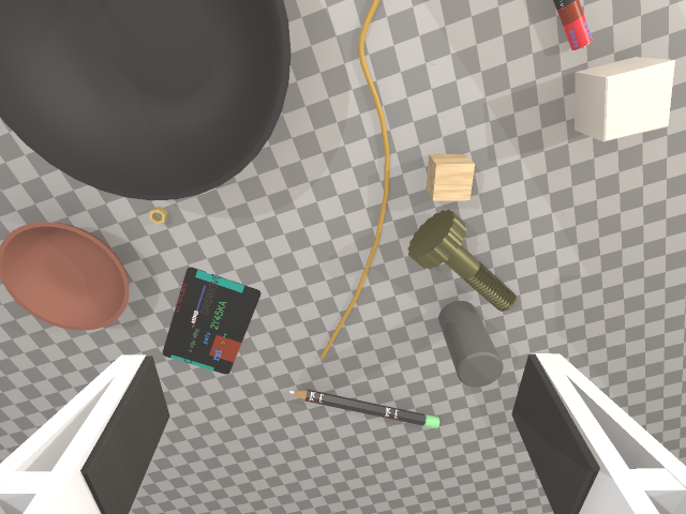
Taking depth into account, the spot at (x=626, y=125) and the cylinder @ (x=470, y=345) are 15cm apart.
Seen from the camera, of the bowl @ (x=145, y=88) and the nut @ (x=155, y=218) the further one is the nut.
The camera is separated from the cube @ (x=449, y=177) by 25cm.
